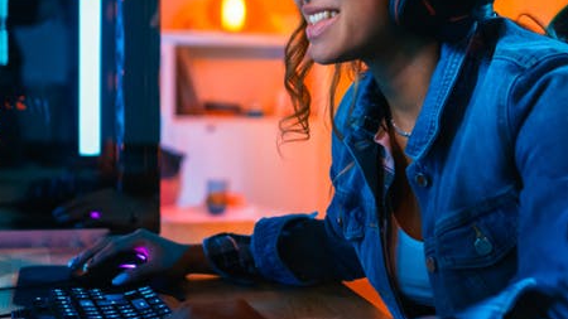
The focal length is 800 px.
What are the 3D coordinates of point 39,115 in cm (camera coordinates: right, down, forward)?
(-39, -7, 127)

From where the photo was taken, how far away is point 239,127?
136 inches

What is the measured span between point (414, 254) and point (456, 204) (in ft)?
0.45

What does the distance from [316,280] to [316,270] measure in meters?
0.01

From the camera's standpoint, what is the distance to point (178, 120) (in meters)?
3.42

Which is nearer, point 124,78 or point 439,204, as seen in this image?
point 439,204

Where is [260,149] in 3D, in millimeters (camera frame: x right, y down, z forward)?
(-102, -44, 3490)

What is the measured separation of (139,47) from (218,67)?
2.42m

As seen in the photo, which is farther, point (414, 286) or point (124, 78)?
point (124, 78)

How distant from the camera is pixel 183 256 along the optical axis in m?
1.11

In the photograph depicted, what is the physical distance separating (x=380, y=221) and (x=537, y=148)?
12.4 inches

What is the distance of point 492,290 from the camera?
35.0 inches

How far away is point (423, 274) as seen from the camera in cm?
101

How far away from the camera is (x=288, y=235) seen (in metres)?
1.14

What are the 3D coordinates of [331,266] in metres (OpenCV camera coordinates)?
(0.07, 0.15, 1.12)

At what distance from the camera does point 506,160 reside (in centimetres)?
84

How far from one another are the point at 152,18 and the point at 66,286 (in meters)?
0.49

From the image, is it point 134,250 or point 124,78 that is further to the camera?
point 124,78

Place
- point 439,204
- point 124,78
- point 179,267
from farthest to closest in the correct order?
point 124,78
point 179,267
point 439,204

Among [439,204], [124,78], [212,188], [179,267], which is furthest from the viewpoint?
[212,188]

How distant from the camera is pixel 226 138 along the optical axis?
3465mm

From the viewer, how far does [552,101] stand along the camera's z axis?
770 millimetres

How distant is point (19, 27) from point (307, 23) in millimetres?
472
